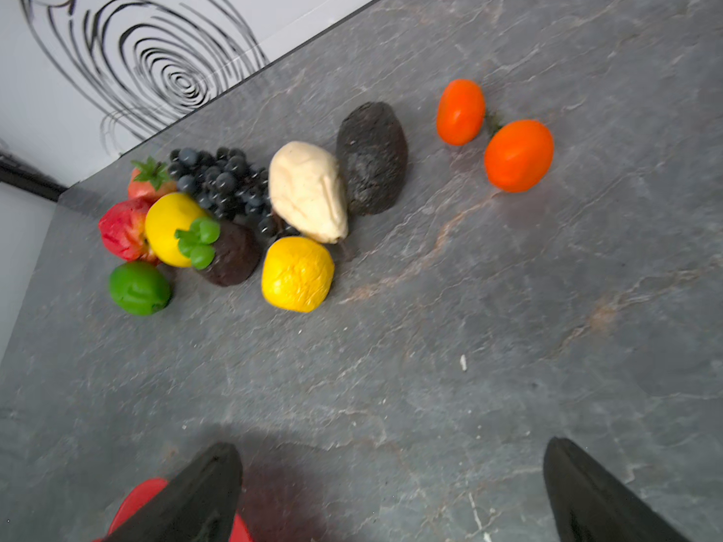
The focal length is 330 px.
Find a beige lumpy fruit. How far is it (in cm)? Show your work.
Position in the image: (305, 186)
Edge pixels: (270, 196), (344, 188)
Size in the image = sqrt((344 - 270)**2 + (196 - 188)**2) = 74 px
Actual size ~ 6.2 cm
Depth = focal length * actual size / size in the image = 330 * 6.2 / 74 = 27.6 cm
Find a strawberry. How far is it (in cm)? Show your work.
Position in the image: (123, 220)
Edge pixels: (123, 201), (130, 260)
Size in the image = sqrt((130 - 123)**2 + (260 - 201)**2) = 59 px
Actual size ~ 6.3 cm
Depth = focal length * actual size / size in the image = 330 * 6.3 / 59 = 35.2 cm
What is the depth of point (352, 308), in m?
0.27
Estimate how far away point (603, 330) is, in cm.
18.7
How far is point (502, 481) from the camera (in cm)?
18.7
